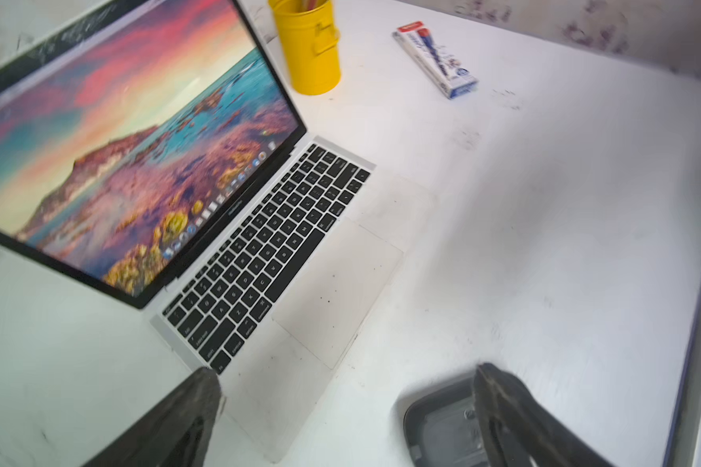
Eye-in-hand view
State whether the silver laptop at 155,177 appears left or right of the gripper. left
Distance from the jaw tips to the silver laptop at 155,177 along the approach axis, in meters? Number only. 0.20
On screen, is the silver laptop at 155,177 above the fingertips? yes
